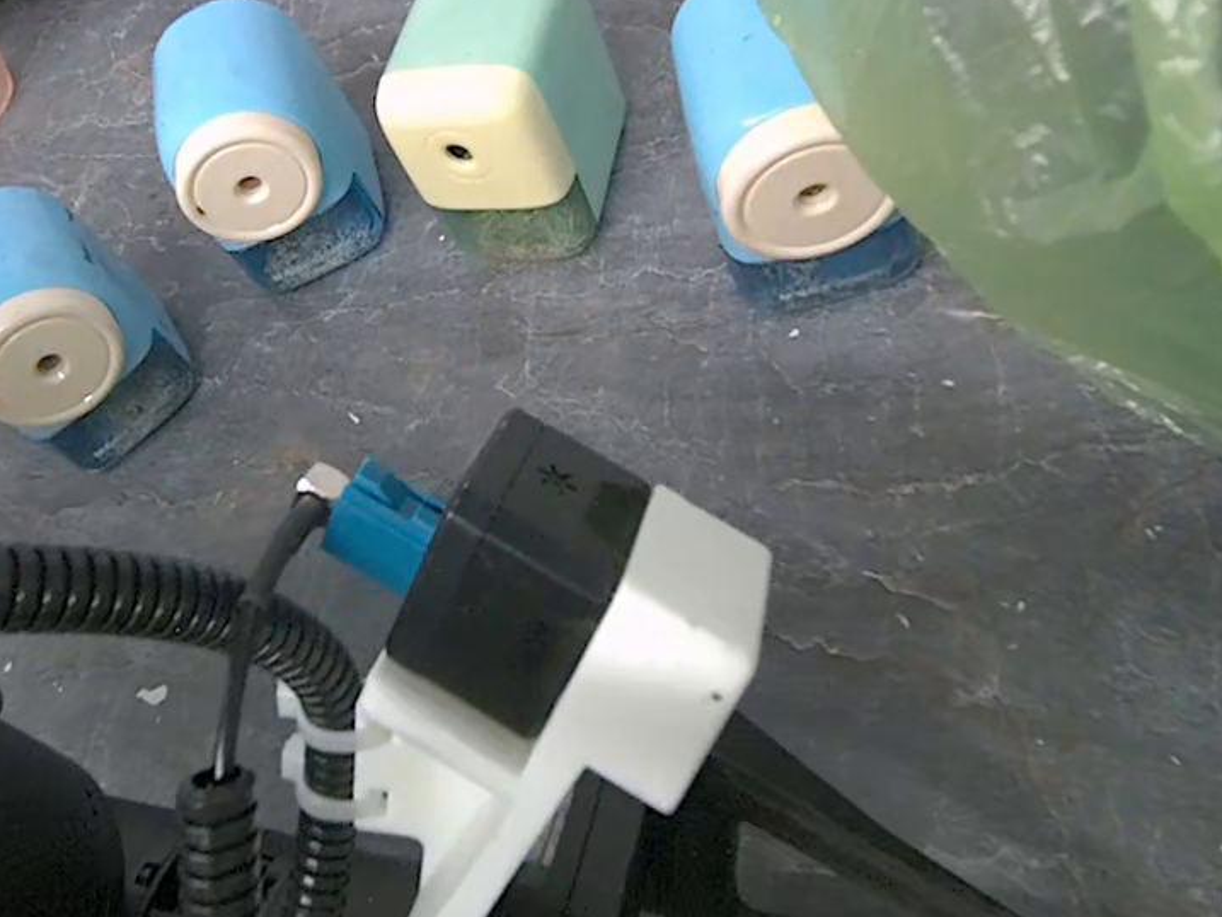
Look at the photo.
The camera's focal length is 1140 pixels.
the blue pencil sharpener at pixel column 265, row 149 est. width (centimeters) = 6.7
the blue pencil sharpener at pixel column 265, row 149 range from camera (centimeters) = 37.3
